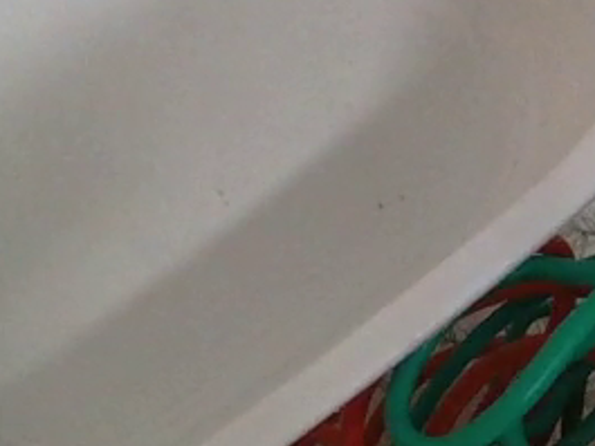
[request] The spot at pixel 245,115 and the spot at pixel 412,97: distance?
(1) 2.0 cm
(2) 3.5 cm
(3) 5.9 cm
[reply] (2)
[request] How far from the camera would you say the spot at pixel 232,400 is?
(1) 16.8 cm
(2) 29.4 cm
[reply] (1)
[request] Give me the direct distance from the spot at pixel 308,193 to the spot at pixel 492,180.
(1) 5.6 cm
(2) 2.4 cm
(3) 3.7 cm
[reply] (3)
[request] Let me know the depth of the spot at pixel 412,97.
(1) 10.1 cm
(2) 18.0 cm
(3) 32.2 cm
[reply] (2)
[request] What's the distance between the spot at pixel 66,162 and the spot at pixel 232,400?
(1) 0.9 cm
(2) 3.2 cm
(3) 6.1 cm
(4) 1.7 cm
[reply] (3)
